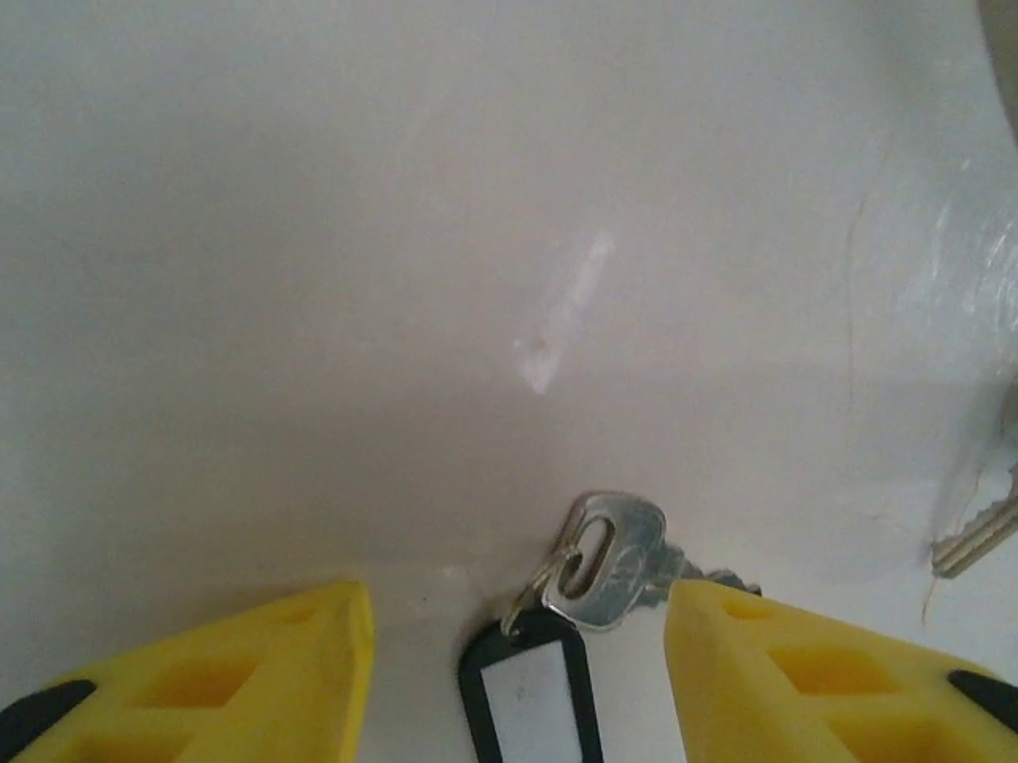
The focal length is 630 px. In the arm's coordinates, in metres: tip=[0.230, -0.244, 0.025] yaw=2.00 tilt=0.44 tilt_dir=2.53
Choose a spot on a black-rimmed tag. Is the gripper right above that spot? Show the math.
Black-rimmed tag: at (525, 684)
Spot straight below the gripper: (497, 581)
Error right in the picture ~ 0.004 m
Error up in the picture ~ -0.022 m
Picture right, in the arm's axes = (cos(yaw), sin(yaw)) = (cos(2.00), sin(2.00)) = (-0.416, 0.909)
Picture up, in the arm's axes = (-sin(yaw), cos(yaw)) = (-0.909, -0.416)
Move = error right * picture right + error up * picture up = 0.004 * (-0.416, 0.909) + (-0.022) * (-0.909, -0.416) = (0.018, 0.013) m
Goal = tip + move = (0.230, -0.244) + (0.018, 0.013) = (0.248, -0.231) m
Length of the move = sqrt(0.018**2 + 0.013**2) = 0.022 m
Lined up (within 0.02 m)? 0.022 >= 0.02, so no
